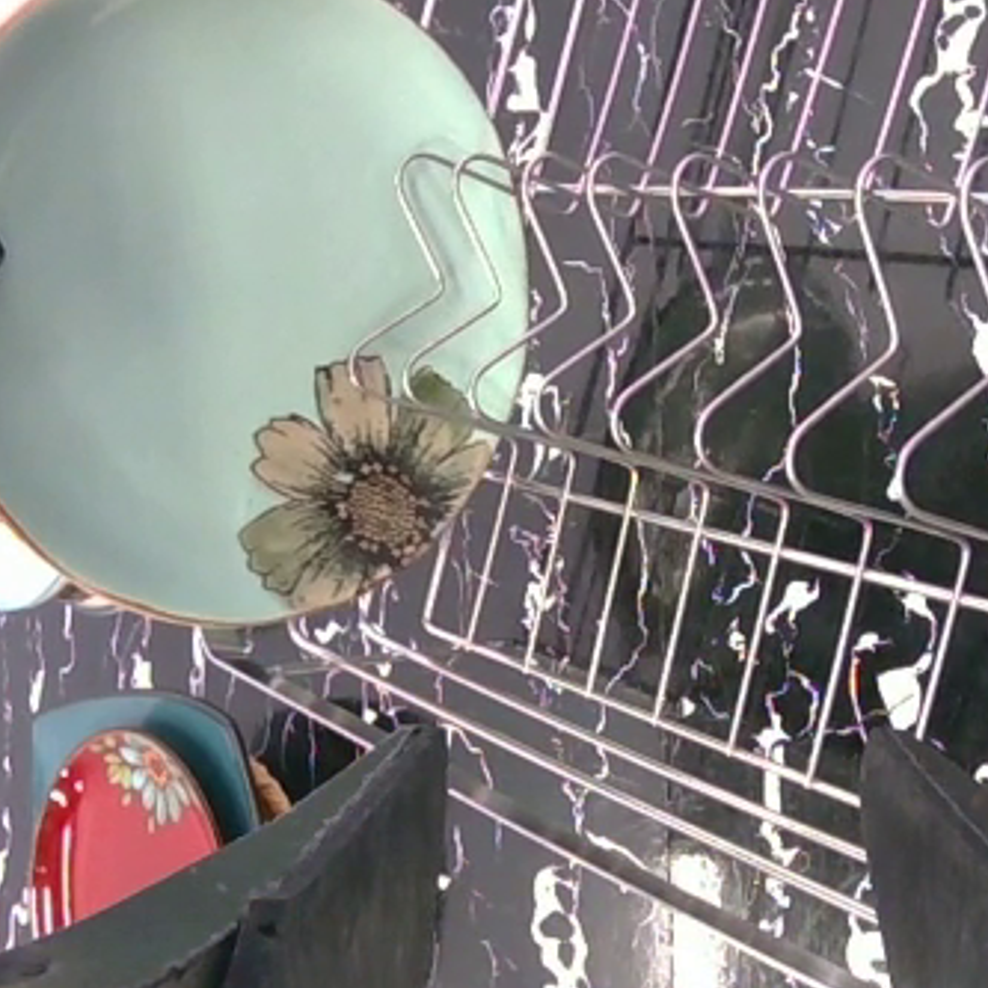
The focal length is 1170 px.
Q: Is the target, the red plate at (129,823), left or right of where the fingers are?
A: Left
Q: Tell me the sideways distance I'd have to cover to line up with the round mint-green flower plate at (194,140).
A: 13.2 cm to the left
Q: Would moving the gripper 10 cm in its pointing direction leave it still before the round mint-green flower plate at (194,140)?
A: Yes
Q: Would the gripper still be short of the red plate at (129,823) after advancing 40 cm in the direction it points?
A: No
